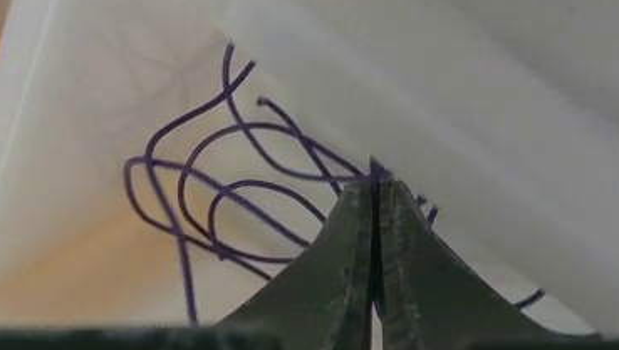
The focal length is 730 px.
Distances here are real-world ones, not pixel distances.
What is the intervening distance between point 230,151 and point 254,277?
0.039 metres

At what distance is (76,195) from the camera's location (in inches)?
7.08

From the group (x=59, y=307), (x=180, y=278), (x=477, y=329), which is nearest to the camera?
(x=477, y=329)

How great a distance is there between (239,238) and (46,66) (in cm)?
9.9

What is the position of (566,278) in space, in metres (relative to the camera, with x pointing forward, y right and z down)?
(0.101, 0.036, 0.015)

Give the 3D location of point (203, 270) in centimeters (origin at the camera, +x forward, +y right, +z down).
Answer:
(21.7, -3.0, 2.7)

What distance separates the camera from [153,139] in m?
0.199

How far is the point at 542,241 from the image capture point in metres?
0.101

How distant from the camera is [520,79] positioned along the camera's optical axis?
0.169 metres

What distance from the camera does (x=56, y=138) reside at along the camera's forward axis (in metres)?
0.155

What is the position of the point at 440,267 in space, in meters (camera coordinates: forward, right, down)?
(0.096, 0.018, 0.012)

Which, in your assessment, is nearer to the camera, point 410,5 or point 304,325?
point 304,325

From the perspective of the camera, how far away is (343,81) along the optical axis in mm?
106

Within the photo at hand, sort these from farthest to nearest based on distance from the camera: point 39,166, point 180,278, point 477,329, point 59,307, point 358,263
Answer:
point 180,278 → point 59,307 → point 39,166 → point 358,263 → point 477,329

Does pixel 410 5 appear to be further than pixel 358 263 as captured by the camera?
Yes

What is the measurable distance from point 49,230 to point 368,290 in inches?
4.28

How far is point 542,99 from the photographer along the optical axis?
0.168m

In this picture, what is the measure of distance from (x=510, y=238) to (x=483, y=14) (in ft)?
0.270

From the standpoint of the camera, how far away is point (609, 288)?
9.8 centimetres

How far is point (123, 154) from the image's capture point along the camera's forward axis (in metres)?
0.189

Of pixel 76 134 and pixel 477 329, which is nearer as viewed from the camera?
pixel 477 329

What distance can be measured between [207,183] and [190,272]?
2.6 cm

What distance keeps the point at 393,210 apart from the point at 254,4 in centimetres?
4.1
